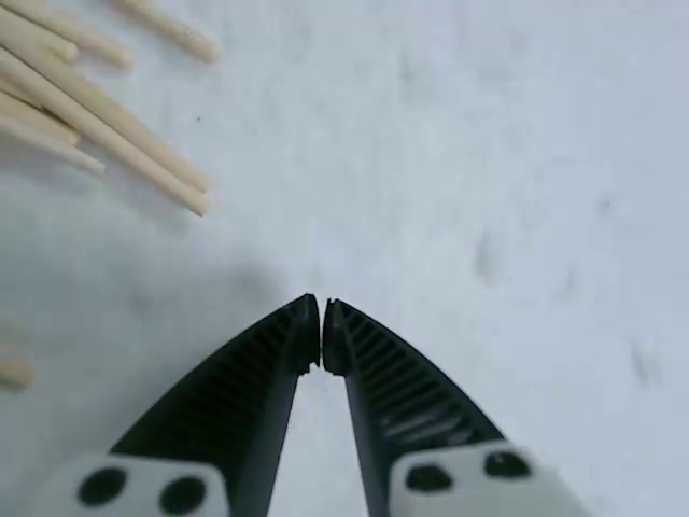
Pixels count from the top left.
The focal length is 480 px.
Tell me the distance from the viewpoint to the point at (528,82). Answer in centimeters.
20.1 cm
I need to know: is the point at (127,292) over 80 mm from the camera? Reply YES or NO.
YES
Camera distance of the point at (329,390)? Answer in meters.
0.161 m
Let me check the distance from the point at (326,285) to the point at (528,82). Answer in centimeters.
12.1 cm
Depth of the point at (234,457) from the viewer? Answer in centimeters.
8.5 cm
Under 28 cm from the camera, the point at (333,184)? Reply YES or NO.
YES
